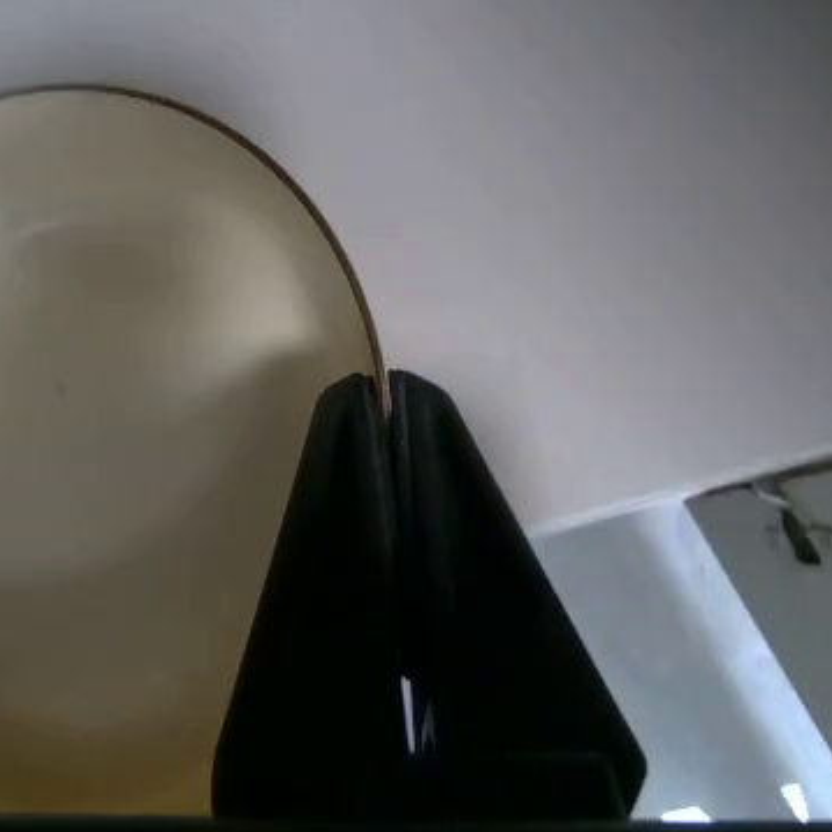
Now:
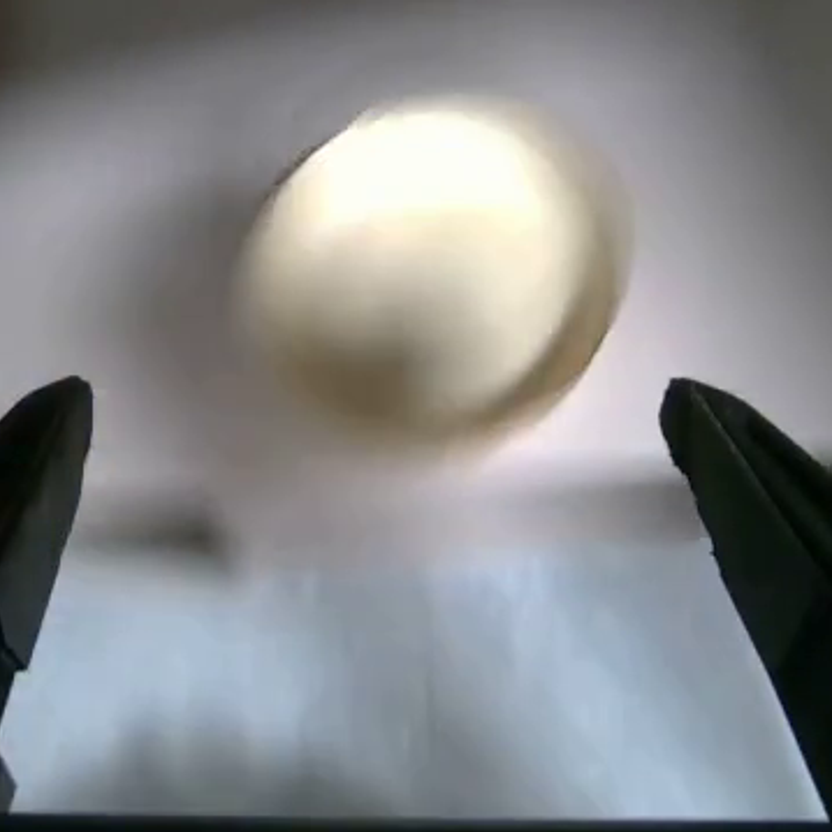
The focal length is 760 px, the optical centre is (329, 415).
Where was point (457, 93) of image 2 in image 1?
out of view
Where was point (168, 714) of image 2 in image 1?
out of view
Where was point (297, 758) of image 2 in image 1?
out of view
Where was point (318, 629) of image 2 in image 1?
hidden
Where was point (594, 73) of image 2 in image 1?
out of view
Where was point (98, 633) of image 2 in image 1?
out of view
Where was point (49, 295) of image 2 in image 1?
out of view
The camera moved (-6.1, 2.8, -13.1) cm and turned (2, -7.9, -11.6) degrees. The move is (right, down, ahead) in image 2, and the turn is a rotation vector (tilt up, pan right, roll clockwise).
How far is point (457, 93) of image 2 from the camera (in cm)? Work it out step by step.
Match in image 1: out of view, so can't triangulate
Depth by eye ≈ 33.1 cm
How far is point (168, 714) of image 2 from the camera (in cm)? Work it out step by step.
Match in image 1: out of view, so can't triangulate
Depth by eye ≈ 70.4 cm
